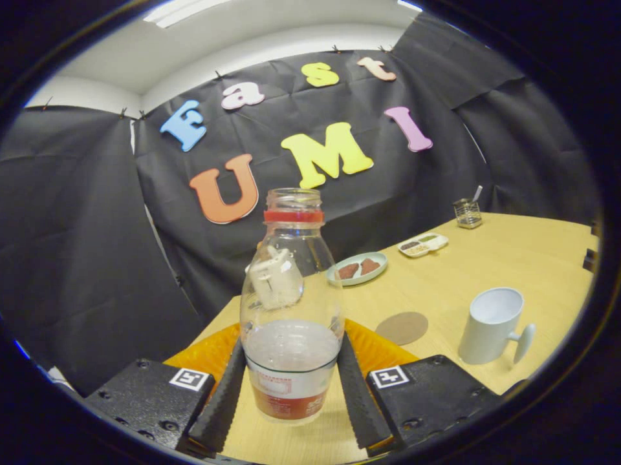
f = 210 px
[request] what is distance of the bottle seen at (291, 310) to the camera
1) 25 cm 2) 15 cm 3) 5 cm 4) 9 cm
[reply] 4) 9 cm
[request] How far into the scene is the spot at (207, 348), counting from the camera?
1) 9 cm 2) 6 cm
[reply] 1) 9 cm
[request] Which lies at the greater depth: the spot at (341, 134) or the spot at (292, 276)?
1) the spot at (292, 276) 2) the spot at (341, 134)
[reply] 2) the spot at (341, 134)
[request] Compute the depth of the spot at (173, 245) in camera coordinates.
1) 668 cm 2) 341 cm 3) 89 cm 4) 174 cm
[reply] 3) 89 cm
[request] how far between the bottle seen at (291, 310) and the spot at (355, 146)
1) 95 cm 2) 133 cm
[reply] 1) 95 cm
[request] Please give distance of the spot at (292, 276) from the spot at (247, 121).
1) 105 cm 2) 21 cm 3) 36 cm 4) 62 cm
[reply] 1) 105 cm
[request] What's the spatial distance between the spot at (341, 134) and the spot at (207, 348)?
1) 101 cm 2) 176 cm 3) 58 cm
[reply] 1) 101 cm
